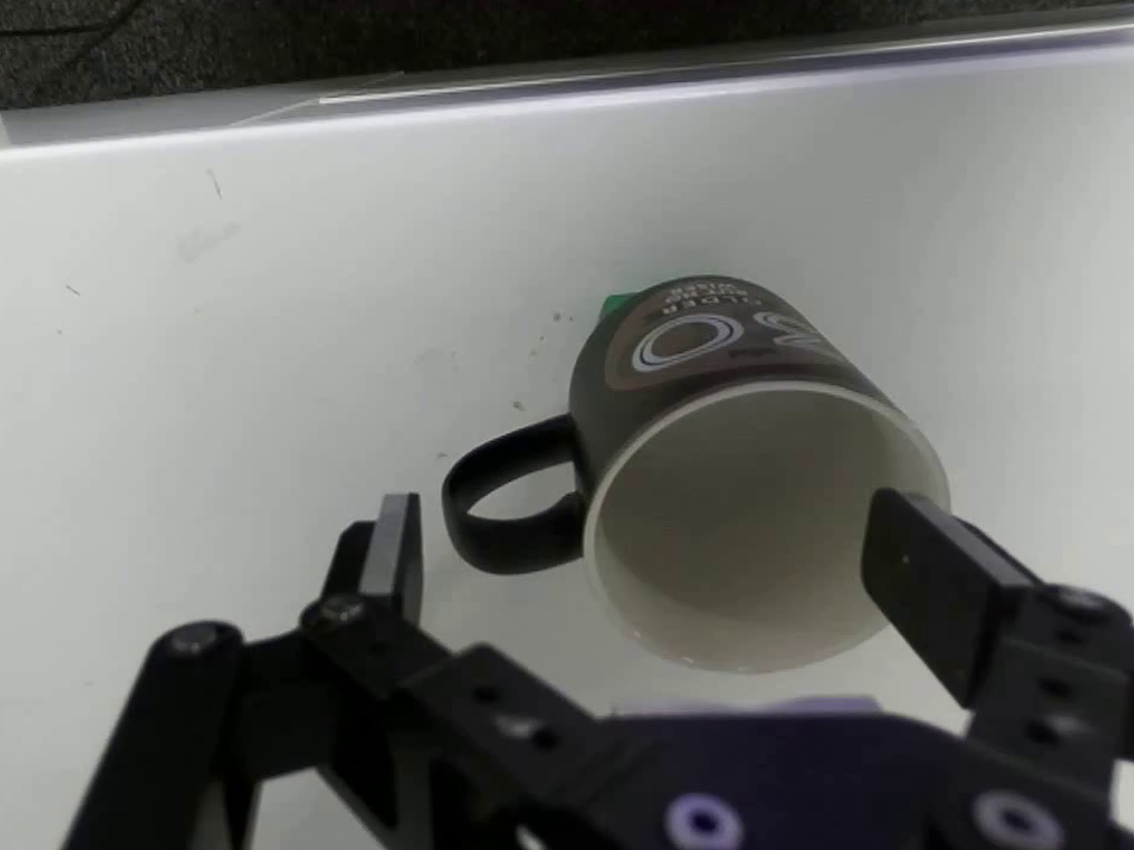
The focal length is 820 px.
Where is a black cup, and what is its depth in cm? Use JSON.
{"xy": [731, 436], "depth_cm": 28.2}
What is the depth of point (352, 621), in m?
0.11
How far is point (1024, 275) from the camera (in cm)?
30.7
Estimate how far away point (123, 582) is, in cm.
38.8
